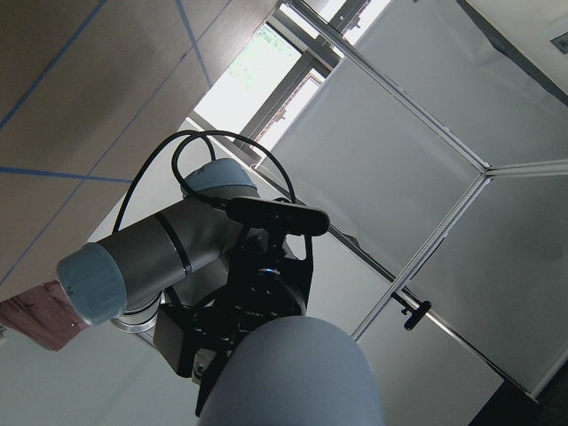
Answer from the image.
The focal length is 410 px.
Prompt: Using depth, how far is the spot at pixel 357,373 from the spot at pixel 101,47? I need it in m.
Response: 0.62m

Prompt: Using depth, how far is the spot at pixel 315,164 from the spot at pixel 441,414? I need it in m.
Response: 1.85m

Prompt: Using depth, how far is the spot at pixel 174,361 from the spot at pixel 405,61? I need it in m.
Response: 2.78m

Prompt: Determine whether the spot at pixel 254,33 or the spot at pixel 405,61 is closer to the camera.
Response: The spot at pixel 254,33

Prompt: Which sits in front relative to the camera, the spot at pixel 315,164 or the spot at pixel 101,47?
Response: The spot at pixel 101,47

